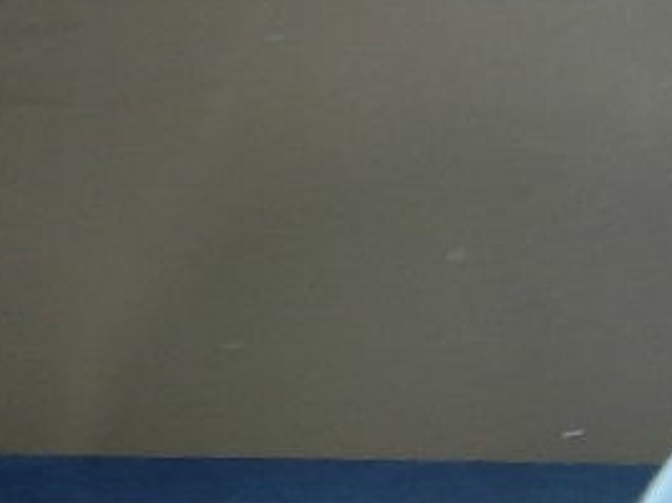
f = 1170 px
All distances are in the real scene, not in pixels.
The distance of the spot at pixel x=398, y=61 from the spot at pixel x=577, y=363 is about 8 cm.
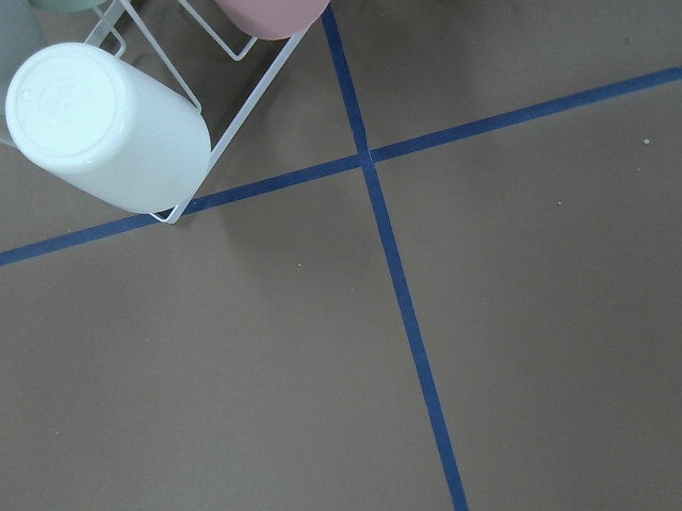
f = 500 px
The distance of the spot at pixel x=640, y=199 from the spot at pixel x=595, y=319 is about 9 cm.
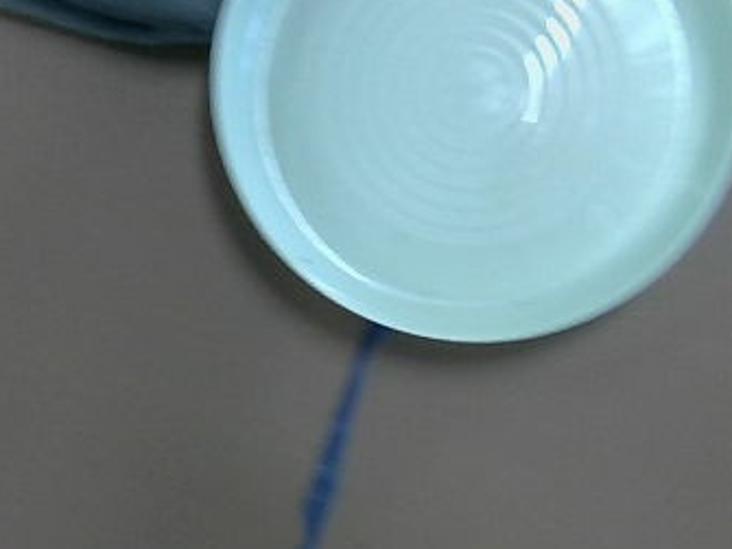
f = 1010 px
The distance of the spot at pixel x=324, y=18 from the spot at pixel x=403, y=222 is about 8 cm.
